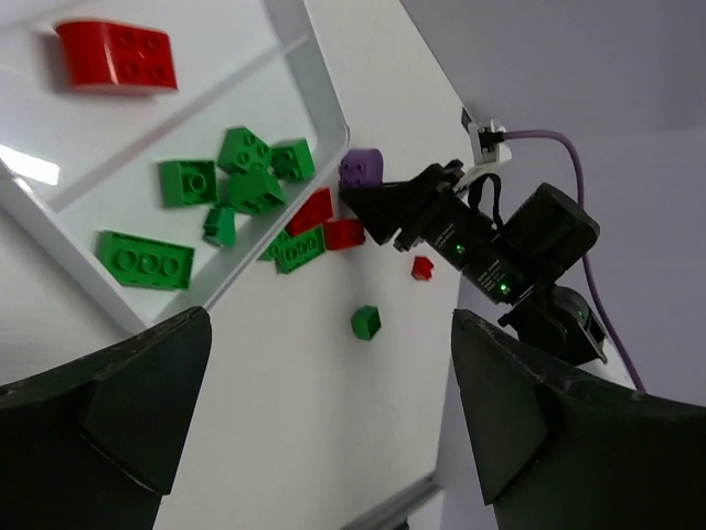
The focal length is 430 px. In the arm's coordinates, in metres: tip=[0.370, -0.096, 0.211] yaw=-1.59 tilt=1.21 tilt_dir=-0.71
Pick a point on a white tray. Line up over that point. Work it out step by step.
White tray: pixel (79, 155)
Spot straight below the gripper: (49, 284)
Error right in the picture ≈ 0.016 m
Error up in the picture ≈ 0.076 m
Picture right, in the arm's axes = (cos(yaw), sin(yaw)) = (cos(-1.59), sin(-1.59)) = (-0.019, -1.000)
Picture up, in the arm's axes = (-sin(yaw), cos(yaw)) = (1.000, -0.019)
Move = error right · picture right + error up · picture up = 0.016 · (-0.019, -1.000) + 0.076 · (1.000, -0.019) = (0.076, -0.017) m
Goal = tip + move = (0.370, -0.096) + (0.076, -0.017) = (0.446, -0.113) m
Distance to move = √(0.076² + (-0.017)²) = 0.078 m
Already lined up (within 0.02 m)? 0.078 ≥ 0.02, so no
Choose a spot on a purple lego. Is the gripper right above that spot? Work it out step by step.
Purple lego: pixel (361, 166)
Spot straight below the gripper: (49, 284)
Error right in the picture ≈ 0.299 m
Error up in the picture ≈ 0.105 m
Picture right, in the arm's axes = (cos(yaw), sin(yaw)) = (cos(-1.59), sin(-1.59)) = (-0.019, -1.000)
Picture up, in the arm's axes = (-sin(yaw), cos(yaw)) = (1.000, -0.019)
Move = error right · picture right + error up · picture up = 0.299 · (-0.019, -1.000) + 0.105 · (1.000, -0.019) = (0.099, -0.301) m
Goal = tip + move = (0.370, -0.096) + (0.099, -0.301) = (0.469, -0.397) m
Distance to move = √(0.099² + (-0.301)²) = 0.317 m
Lined up (within 0.02 m)? 0.317 ≥ 0.02, so no
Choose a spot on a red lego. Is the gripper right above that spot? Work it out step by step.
Red lego: pixel (114, 57)
Spot straight below the gripper: (49, 284)
Error right in the picture ≈ 0.015 m
Error up in the picture ≈ 0.123 m
Picture right, in the arm's axes = (cos(yaw), sin(yaw)) = (cos(-1.59), sin(-1.59)) = (-0.019, -1.000)
Picture up, in the arm's axes = (-sin(yaw), cos(yaw)) = (1.000, -0.019)
Move = error right · picture right + error up · picture up = 0.015 · (-0.019, -1.000) + 0.123 · (1.000, -0.019) = (0.123, -0.017) m
Goal = tip + move = (0.370, -0.096) + (0.123, -0.017) = (0.493, -0.113) m
Distance to move = √(0.123² + (-0.017)²) = 0.124 m
Lined up (within 0.02 m)? 0.124 ≥ 0.02, so no
